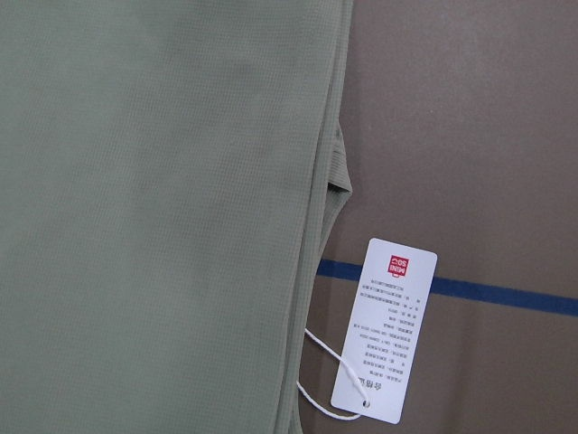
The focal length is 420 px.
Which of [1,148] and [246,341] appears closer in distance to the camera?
[246,341]

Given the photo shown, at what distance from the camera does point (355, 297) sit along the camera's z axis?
0.25 metres

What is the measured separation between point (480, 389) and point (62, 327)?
24.6 cm

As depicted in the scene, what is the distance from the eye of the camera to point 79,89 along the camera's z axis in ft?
0.88

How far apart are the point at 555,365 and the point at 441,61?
0.19m

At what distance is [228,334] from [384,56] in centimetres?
19.5

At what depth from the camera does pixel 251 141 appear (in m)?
0.25

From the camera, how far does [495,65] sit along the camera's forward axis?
0.26 m

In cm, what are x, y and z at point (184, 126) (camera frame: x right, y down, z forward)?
(-6.5, -5.5, 25.8)

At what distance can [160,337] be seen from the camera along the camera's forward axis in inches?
9.57

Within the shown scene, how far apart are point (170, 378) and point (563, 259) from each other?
0.778ft

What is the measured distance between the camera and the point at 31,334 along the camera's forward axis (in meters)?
0.25

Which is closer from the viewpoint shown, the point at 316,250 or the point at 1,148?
the point at 316,250

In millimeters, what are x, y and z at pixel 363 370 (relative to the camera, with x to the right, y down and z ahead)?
(42, 89, 242)

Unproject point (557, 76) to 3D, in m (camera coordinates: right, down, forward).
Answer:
(0.164, -0.085, 0.255)

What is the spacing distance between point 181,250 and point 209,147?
0.211 ft

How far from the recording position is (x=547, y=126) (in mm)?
251

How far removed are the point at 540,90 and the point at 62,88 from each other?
11.85 inches

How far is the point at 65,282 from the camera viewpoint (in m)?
0.25

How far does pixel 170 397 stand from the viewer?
0.784 feet

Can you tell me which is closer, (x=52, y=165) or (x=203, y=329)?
(x=203, y=329)
